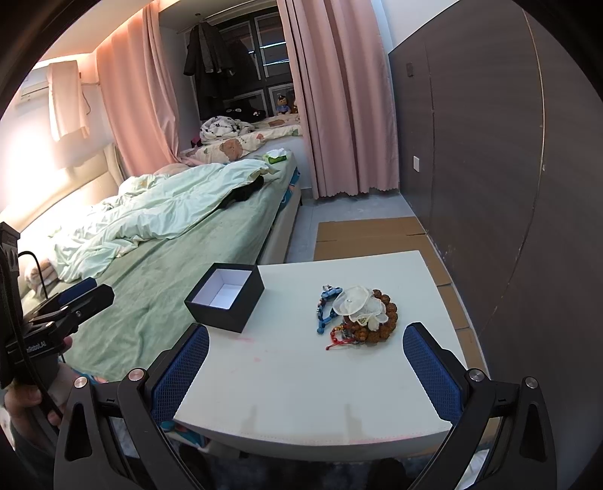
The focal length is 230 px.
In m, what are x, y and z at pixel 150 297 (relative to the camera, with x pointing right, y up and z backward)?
(-0.388, -0.095, -0.489)

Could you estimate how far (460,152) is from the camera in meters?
0.704

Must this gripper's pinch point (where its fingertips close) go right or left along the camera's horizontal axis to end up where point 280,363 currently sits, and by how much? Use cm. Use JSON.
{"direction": "left", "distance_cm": 3.6}

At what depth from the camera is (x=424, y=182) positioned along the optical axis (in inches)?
47.07

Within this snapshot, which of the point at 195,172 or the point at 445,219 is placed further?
the point at 195,172

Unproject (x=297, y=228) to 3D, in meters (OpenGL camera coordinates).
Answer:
(-0.048, 0.207, -1.577)

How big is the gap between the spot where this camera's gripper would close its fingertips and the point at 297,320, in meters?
0.260

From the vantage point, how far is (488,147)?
510 mm

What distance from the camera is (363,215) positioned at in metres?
1.587

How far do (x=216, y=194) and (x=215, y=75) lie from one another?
183.3 cm

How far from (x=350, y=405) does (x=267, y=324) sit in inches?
7.73

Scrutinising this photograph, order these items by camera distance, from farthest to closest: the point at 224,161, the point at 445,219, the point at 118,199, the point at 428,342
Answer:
1. the point at 224,161
2. the point at 118,199
3. the point at 445,219
4. the point at 428,342

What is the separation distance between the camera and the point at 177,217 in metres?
0.825

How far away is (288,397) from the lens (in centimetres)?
26.9

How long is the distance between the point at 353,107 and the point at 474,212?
1156mm

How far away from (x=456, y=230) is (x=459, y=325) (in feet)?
1.365

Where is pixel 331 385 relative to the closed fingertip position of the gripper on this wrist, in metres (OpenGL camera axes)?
(0.034, -0.131, -0.147)

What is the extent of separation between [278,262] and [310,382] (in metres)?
0.759

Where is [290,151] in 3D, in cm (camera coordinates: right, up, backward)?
(-10.2, 79.7, -158.5)

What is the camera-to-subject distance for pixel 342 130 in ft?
4.795

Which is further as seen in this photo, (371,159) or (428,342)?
(371,159)

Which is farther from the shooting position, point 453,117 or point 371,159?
point 371,159

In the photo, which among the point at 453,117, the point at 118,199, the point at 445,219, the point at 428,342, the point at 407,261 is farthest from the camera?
the point at 118,199

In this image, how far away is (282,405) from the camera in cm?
26.1

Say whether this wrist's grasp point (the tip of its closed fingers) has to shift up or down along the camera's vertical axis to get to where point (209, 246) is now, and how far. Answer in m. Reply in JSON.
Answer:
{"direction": "up", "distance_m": 0.074}

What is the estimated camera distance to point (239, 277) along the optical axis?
0.458 meters

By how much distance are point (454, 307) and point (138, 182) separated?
2015mm
